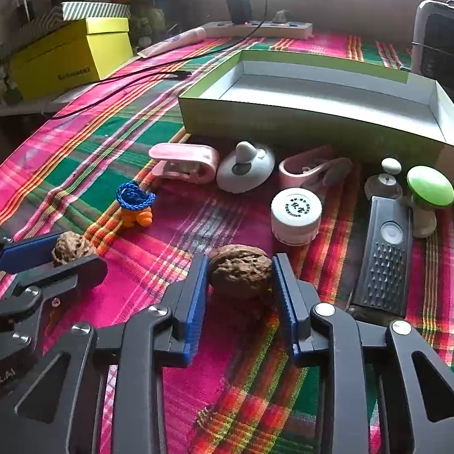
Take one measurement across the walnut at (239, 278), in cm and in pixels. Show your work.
True size ≈ 2.5 cm
Edge pixels: (238, 299), (241, 244)
Size in pixels = sqrt((241 - 238)^2 + (299 - 244)^2) = 55 px
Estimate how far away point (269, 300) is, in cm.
11.6
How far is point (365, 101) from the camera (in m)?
0.235
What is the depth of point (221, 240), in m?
0.144
